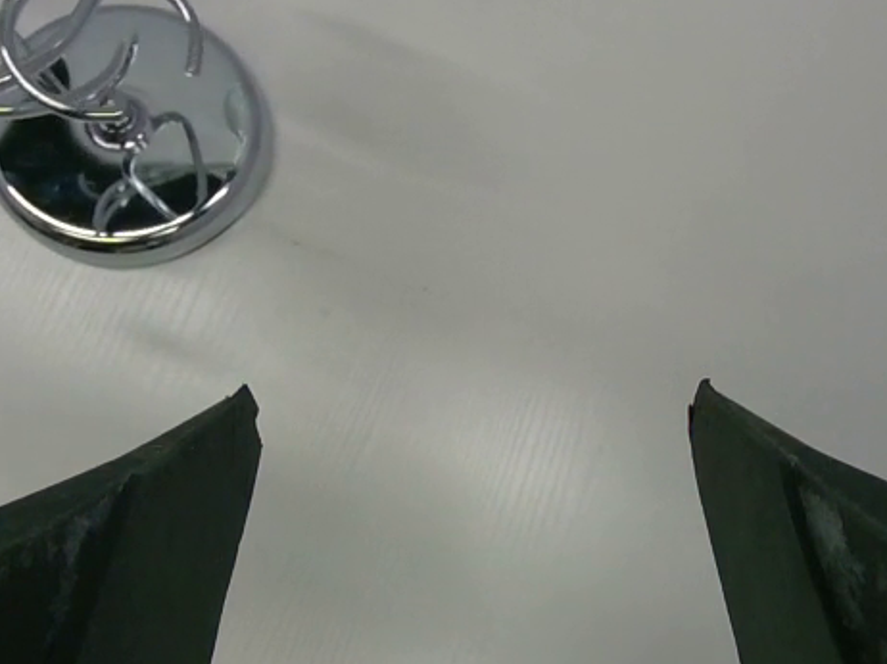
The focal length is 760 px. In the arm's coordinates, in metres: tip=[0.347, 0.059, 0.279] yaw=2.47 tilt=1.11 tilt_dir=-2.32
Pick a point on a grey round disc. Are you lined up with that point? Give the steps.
Grey round disc: at (48, 173)
Going straight down, the gripper lands at: (416, 459)
Error right in the picture: about -0.192 m
Error up in the picture: about 0.144 m
Picture right, in the arm's axes = (cos(yaw), sin(yaw)) = (cos(2.47), sin(2.47)) = (-0.783, 0.622)
Picture up, in the arm's axes = (-sin(yaw), cos(yaw)) = (-0.622, -0.783)
Move = error right * picture right + error up * picture up = -0.192 * (-0.783, 0.622) + 0.144 * (-0.622, -0.783) = (0.061, -0.232) m
New position = tip + move = (0.347, 0.059) + (0.061, -0.232) = (0.408, -0.173) m
Distance to move = sqrt(0.061^2 + (-0.232)^2) = 0.240 m
Lined up (within 0.02 m)? 0.240 >= 0.02, so no
